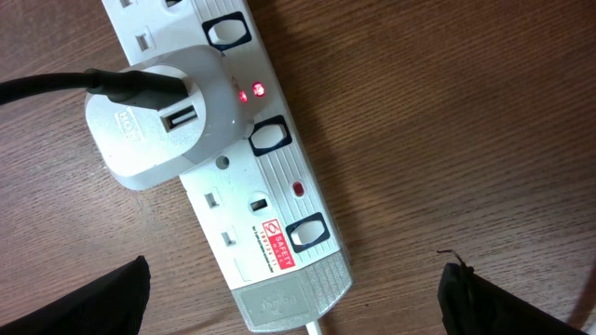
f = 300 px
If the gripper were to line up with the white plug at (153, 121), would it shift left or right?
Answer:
left
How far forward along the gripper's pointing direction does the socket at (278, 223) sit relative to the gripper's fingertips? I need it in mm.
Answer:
58 mm
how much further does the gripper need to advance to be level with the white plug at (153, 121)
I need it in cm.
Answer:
4.5 cm
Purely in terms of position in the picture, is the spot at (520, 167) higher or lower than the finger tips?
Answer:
higher
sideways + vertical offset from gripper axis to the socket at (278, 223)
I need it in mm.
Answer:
9 mm left, 21 mm down
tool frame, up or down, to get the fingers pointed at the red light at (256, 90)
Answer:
up
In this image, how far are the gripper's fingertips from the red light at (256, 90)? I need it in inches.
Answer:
3.7 in
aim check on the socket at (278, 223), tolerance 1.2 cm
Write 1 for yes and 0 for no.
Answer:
0
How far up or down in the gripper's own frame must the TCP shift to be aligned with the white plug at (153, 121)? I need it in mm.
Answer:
38 mm up
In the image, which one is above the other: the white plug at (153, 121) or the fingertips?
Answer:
the white plug at (153, 121)
